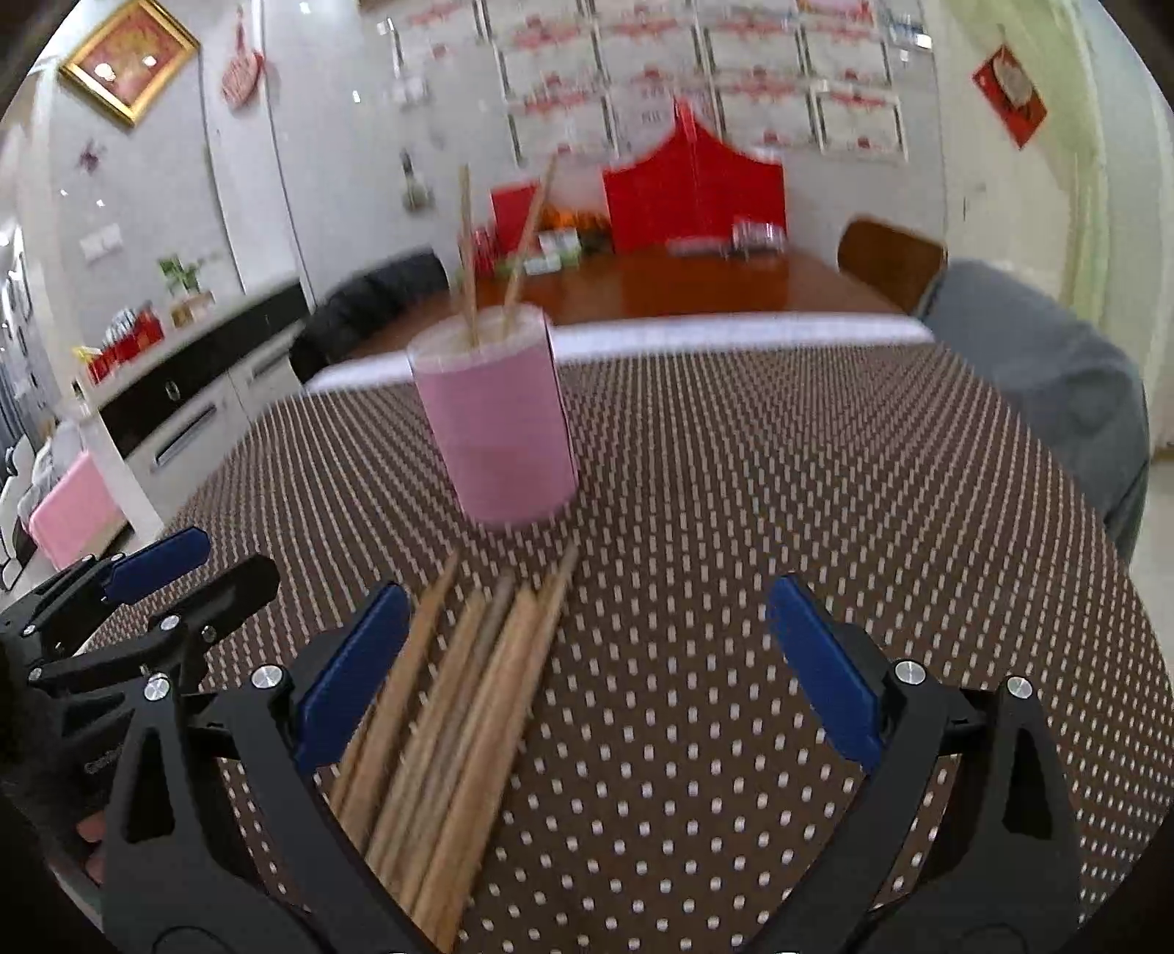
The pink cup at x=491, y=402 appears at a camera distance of 22.1 cm.
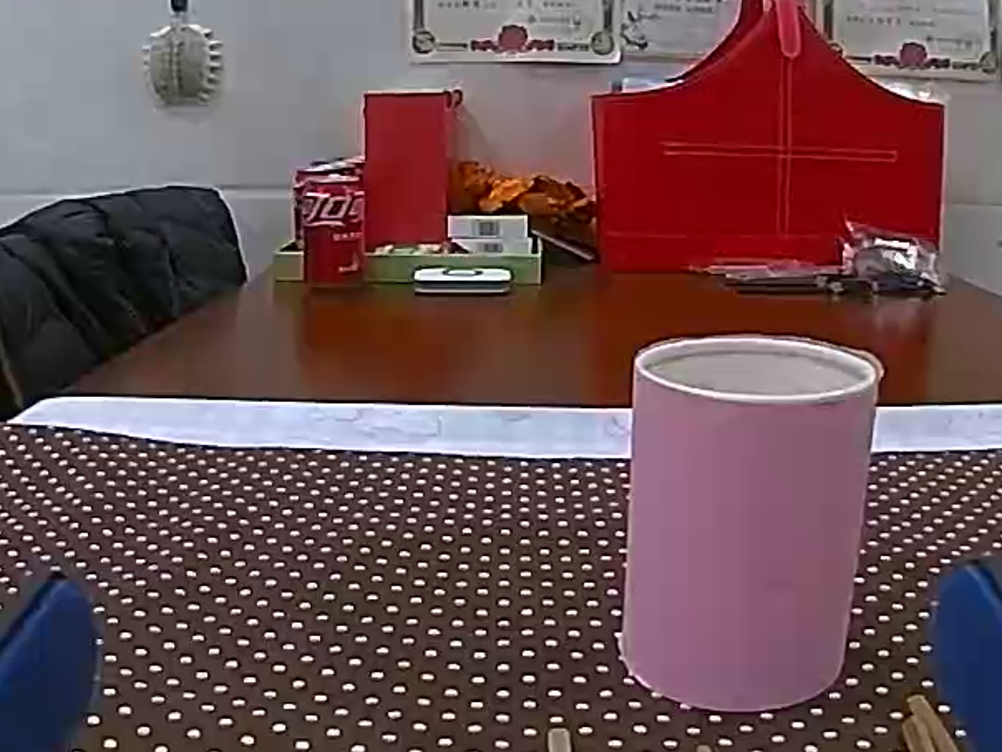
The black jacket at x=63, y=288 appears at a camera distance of 83.7 cm.
